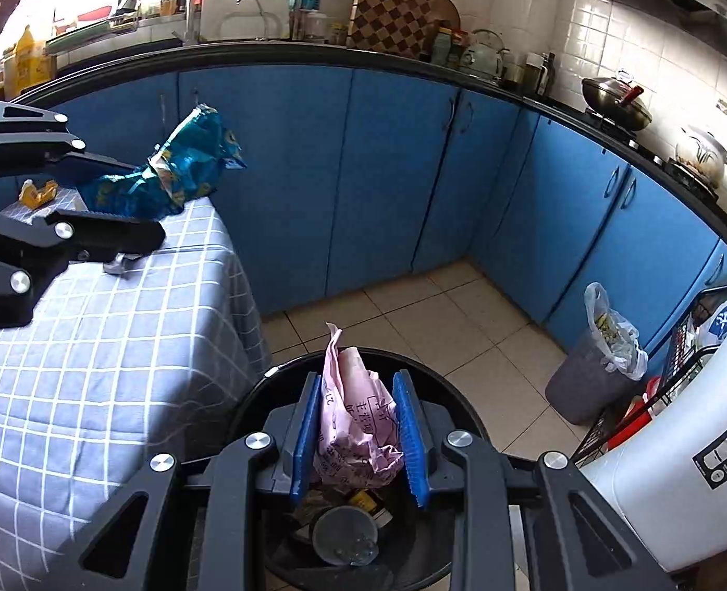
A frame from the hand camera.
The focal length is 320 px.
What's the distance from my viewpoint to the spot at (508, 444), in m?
Approximately 0.785 metres
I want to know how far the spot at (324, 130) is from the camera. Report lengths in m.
Approximately 0.653 metres
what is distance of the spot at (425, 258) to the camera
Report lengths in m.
Approximately 1.201 metres
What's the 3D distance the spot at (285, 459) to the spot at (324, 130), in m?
Approximately 0.716 metres
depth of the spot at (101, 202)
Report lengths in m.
Approximately 0.102 metres
